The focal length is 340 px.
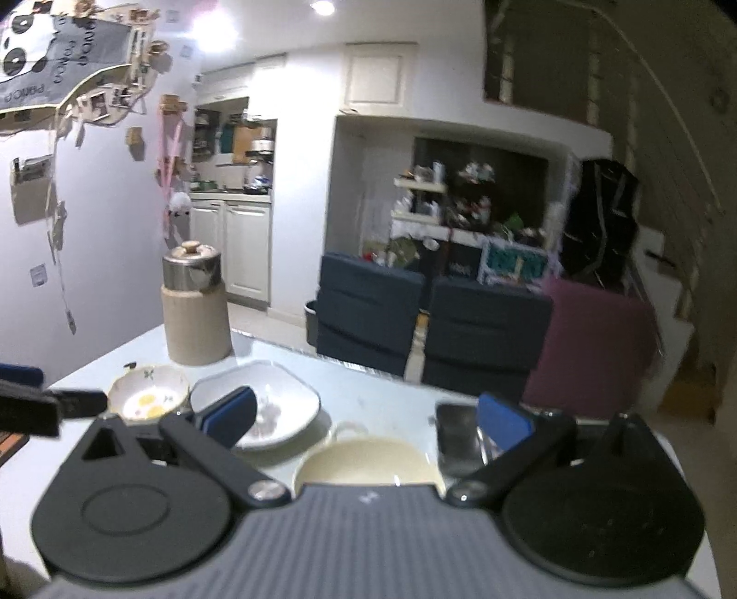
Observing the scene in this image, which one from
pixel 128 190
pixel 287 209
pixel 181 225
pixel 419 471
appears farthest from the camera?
pixel 287 209

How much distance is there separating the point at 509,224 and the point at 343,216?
45.19 inches

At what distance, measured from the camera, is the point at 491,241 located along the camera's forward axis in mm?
1911

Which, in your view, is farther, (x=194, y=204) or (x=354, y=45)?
(x=194, y=204)

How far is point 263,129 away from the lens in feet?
7.801

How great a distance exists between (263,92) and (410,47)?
1.155m

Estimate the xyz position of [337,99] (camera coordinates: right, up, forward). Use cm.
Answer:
(-21.6, 139.8, 185.8)

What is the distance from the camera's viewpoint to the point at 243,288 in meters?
2.628

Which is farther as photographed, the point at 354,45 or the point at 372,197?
the point at 372,197

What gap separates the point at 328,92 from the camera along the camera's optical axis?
1.855 meters

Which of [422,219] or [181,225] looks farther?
[422,219]

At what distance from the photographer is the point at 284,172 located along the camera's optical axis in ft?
7.072

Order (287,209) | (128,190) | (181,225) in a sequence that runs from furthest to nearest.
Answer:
(287,209) → (181,225) → (128,190)

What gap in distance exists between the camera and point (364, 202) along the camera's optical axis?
2.499 metres

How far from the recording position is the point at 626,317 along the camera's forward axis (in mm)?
1564

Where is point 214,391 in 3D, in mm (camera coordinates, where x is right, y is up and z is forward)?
(-250, -117, 495)

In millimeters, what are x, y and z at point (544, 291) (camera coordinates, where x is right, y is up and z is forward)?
(934, 142, 1677)

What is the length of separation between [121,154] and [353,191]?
1.806 m

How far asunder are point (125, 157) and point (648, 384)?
3.039 meters

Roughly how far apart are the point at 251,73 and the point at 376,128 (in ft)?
3.792

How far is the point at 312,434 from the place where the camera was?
487 mm

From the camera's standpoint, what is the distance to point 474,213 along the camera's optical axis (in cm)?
203.2

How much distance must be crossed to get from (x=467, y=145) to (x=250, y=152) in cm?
161.7
